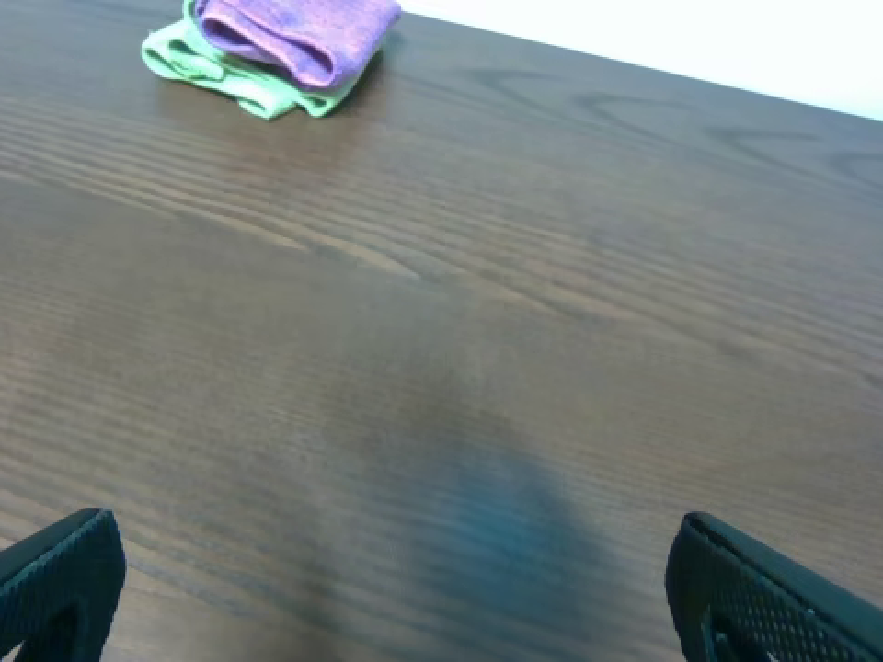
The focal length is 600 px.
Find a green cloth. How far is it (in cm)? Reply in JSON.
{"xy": [179, 56], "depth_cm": 39.5}
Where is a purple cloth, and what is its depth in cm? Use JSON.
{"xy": [315, 37], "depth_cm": 37.1}
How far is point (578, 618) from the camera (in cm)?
21.2
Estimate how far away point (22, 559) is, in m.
0.073
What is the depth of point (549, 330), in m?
0.303
